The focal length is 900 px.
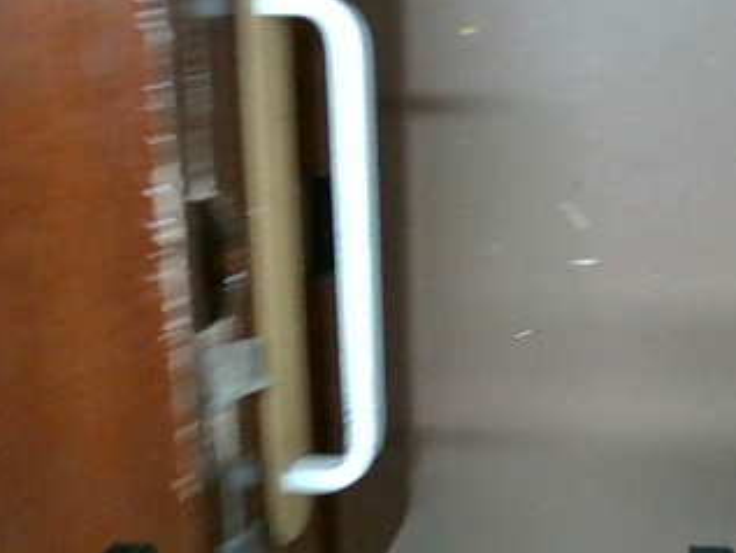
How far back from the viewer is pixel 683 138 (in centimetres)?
39.9

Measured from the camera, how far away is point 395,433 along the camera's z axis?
46.4 centimetres

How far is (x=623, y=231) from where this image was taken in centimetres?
41.7

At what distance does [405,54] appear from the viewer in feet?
1.41

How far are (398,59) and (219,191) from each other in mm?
188

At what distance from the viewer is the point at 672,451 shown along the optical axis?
43.1 cm

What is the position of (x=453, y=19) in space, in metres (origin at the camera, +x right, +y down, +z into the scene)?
(0.041, -0.122, 0.420)

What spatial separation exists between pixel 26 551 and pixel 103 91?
0.465ft

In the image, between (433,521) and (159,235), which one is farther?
(433,521)

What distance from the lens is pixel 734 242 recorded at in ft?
1.32

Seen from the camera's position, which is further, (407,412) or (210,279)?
(407,412)

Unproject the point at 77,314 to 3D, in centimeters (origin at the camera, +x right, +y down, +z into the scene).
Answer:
(-8.0, 1.0, 26.4)

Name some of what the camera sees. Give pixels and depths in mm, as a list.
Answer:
- handle (354, 242): 296 mm

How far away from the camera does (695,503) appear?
17.02 inches

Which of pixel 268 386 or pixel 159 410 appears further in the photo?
pixel 268 386

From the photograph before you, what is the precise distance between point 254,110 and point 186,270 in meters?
0.06

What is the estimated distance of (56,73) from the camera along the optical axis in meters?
0.25

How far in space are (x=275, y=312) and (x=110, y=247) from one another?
62mm
